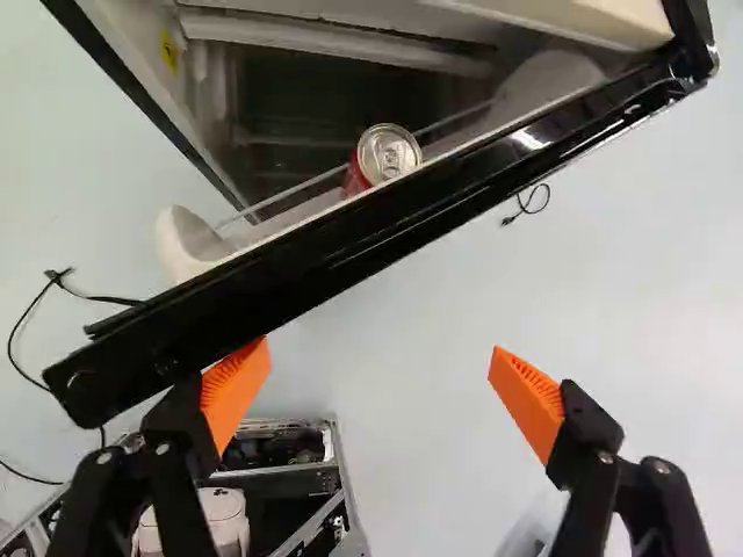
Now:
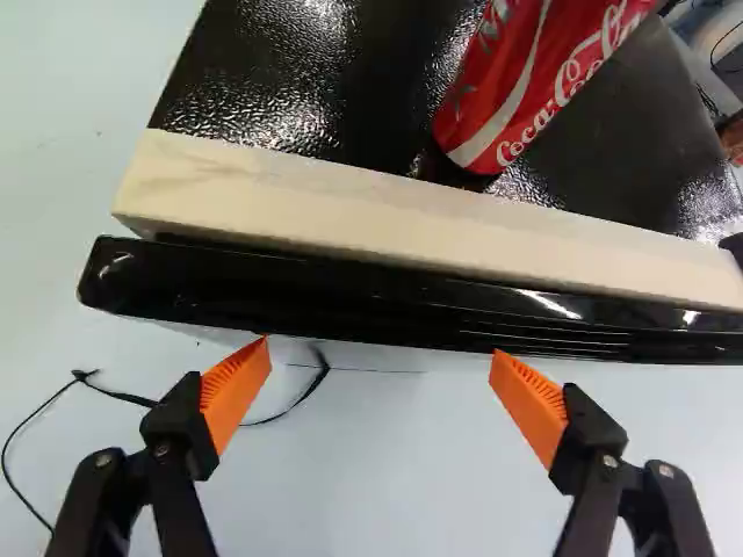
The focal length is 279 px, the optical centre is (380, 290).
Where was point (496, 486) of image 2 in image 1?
[464, 329]
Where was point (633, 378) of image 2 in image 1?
[593, 230]
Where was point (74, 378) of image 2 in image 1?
[49, 280]
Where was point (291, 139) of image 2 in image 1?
out of view
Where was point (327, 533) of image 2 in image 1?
[325, 376]
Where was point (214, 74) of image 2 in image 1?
out of view
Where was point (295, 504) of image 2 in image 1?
[293, 358]
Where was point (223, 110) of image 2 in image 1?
out of view
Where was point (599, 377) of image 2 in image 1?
[561, 231]
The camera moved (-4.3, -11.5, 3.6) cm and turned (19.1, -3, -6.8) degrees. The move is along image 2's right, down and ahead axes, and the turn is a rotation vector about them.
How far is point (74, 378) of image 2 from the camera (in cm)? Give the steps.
In image 1: (49, 280)
Lens distortion: too large to triangulate
Estimated depth ≈ 69.3 cm
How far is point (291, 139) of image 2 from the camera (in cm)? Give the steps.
In image 1: out of view, so can't triangulate
Estimated depth ≈ 17.1 cm
